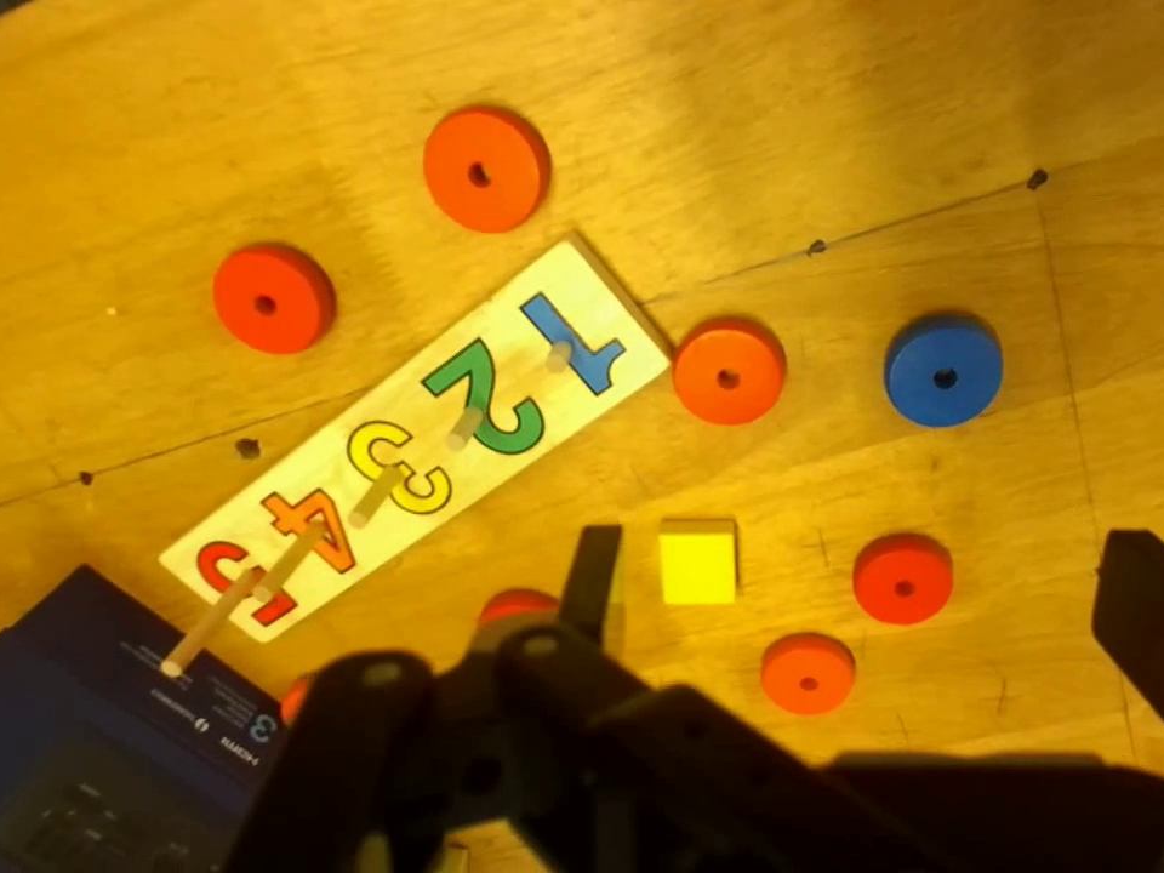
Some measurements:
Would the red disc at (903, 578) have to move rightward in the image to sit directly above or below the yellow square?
no
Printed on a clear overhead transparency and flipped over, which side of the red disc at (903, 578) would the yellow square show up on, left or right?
right
